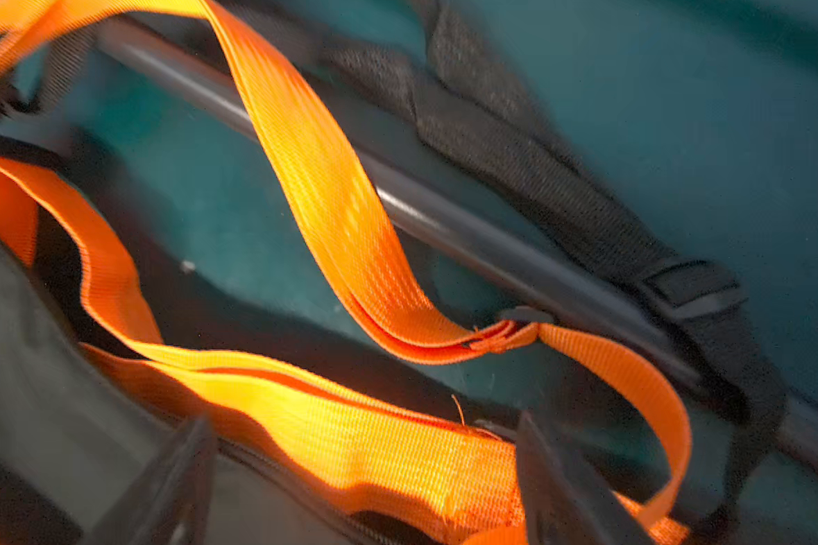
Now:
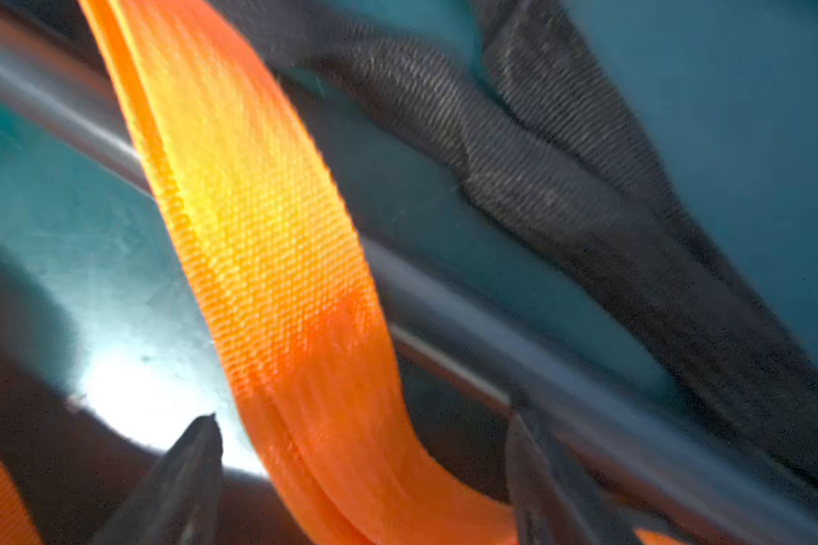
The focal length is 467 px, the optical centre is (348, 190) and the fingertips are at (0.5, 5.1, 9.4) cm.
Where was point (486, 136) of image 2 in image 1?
[428, 100]
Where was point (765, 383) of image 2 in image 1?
[615, 244]
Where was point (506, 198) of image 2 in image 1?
[440, 134]
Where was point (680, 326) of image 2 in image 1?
[556, 210]
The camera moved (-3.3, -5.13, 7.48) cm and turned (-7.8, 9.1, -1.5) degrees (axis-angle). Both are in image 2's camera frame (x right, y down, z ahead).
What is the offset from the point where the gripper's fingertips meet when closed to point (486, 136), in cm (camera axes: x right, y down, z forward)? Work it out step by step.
Match in image 1: (428, 100)
Lens distortion: small
Without the rotation = (428, 100) rotated by (7.8, -9.1, 1.5) degrees = (358, 35)
Shift in x = 358 - 486 = -128 px
Pixels from centre = 358 - 348 = 10 px
Depth = (focal length * move right - pixels from centre * move ahead) / shift = (467 * (-3.3) - 10 * 7.48) / (-128) = (-1541.1 - 74.8) / (-128) = -1615.9 / (-128) = 12.6 cm
Right of the camera ~ 3.7 cm
Down from the camera ~ -1.3 cm
Offset = (right, down, depth) - fingertips = (3.7, -1.3, 12.6) - (0.5, 5.1, 9.4) = (3.2, -6.4, 3.2) cm
If I closed now, would that point be between the fingertips? no
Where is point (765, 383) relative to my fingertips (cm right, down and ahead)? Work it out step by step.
Match in image 1: (615, 244)
Lens distortion: small
Without the rotation = (615, 244) rotated by (7.8, -9.1, 1.5) degrees = (522, 184)
Shift in x = 522 - 765 = -243 px
Pixels from centre = 522 - 348 = 174 px
Depth = (focal length * move right - pixels from centre * move ahead) / shift = (467 * (-3.3) - 174 * 7.48) / (-243) = (-1541.1 - 1301.52) / (-243) = -2842.62 / (-243) = 11.7 cm
Right of the camera ~ 10.5 cm
Down from the camera ~ 4.5 cm
Offset = (right, down, depth) - fingertips = (10.5, 4.5, 11.7) - (0.5, 5.1, 9.4) = (10.0, -0.6, 2.3) cm
If I closed now, would that point be between the fingertips? no
